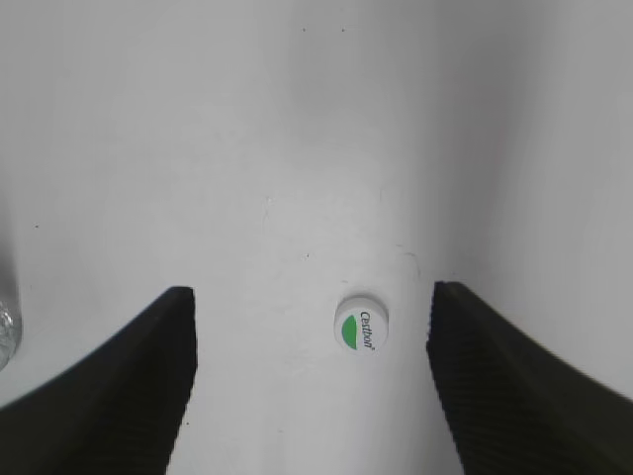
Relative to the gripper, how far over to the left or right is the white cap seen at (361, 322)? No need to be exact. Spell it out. three centimetres right
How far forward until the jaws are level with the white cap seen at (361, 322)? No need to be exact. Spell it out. thirteen centimetres
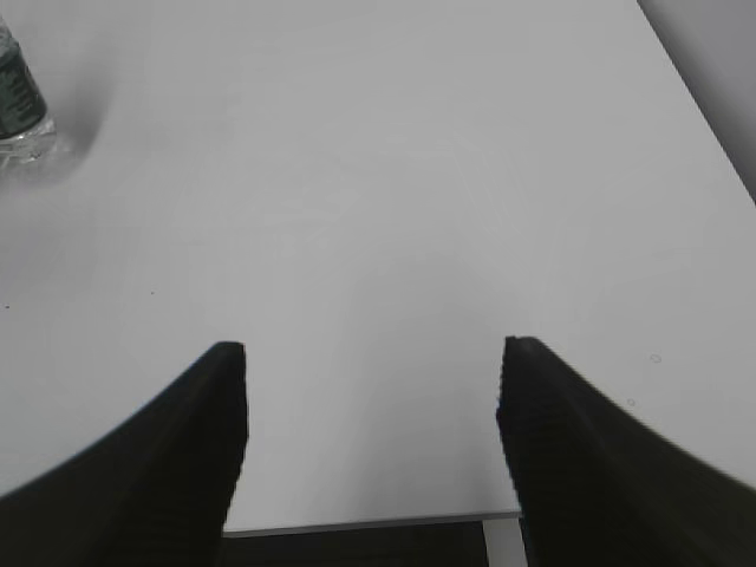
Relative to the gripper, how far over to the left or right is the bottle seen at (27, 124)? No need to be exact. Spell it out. twenty-six centimetres left
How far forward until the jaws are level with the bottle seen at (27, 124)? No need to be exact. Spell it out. thirty-six centimetres
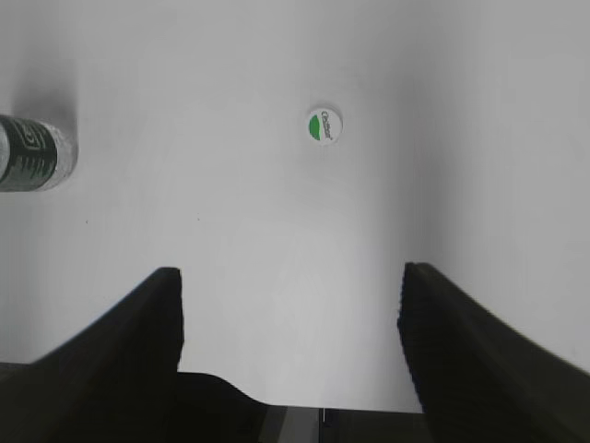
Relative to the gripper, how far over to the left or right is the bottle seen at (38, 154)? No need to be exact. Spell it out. nineteen centimetres left
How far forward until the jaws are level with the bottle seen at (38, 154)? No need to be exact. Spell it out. twenty-three centimetres
